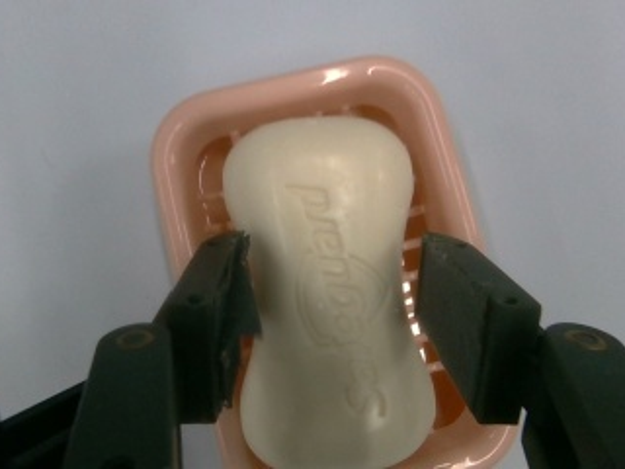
Identify the one closer to the camera: the pink soap dish at (170,167) or the spot at pixel (598,69). Tell me briefly.
=> the pink soap dish at (170,167)
How far apart, point to point, are the spot at pixel (598,69) and the pink soap dish at (170,167)? Measure in cm. Tell me briefly.
=> approx 15.9 cm
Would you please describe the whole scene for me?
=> A cream-coloured bar of soap with embossed lettering rests in a pink dish with a slotted base. The dish sits on a plain, pale surface, and two dark gripper fingers reach in from the lower left and right, on either side of the soap.
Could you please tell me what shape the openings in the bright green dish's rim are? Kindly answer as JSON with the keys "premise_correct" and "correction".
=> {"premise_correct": false, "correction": "The dish is pink, not bright green, and its rim is solid; the openings are in its base."}
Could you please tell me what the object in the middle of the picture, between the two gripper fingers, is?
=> A bar of soap
What depth does the camera see the spot at pixel (24,364) at? Measure in cm. Tell me briefly.
=> 14.0 cm or so.
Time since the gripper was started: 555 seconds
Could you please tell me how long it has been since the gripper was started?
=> It has been 555 seconds since the gripper was started.
What's the difference between how far the spot at pixel (190,43) is and how far the spot at pixel (137,360) is from the camera? Measure in cm. Tell me briefly.
=> 8.6 cm behind.
